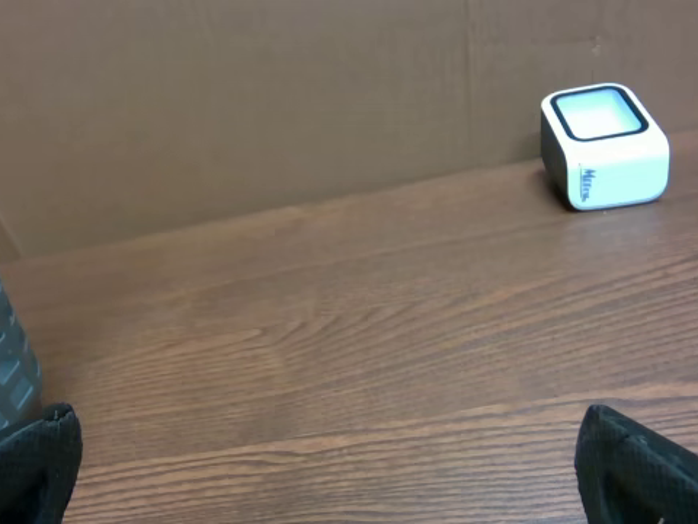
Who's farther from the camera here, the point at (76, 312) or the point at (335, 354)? The point at (76, 312)
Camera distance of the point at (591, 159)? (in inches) About 17.9 in
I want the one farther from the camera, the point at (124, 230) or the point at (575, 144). The point at (124, 230)
